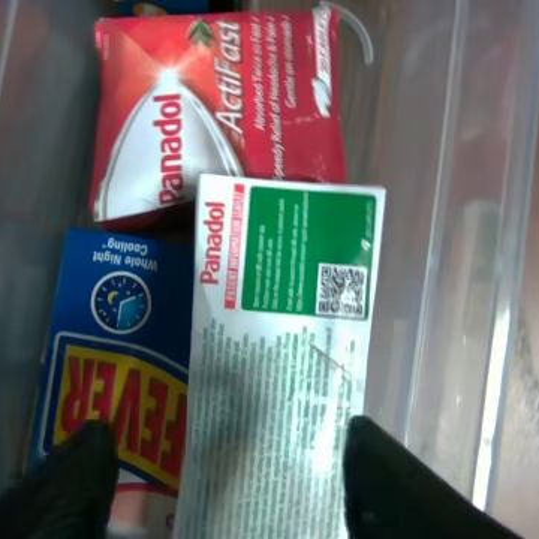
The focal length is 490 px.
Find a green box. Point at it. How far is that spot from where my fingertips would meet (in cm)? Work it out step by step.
Where the fingertips would meet: pixel (212, 442), depth ≈ 9.5 cm
Green box: pixel (282, 345), depth ≈ 12.3 cm
Forward = object depth - fingertip depth = 12.3 - 9.5 = 2.8 cm
Right of the fingertips ≈ 1.7 cm
Down from the fingertips ≈ -1.5 cm
Total distance = √(forward² + right² + down²) = √(2.8² + 1.7² + (-1.5)²) = 3.6 cm
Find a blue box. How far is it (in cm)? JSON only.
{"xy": [102, 373], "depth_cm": 16.1}
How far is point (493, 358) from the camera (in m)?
0.182
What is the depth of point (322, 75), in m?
0.153
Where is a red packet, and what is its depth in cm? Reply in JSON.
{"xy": [201, 122], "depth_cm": 15.2}
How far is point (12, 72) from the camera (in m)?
0.206
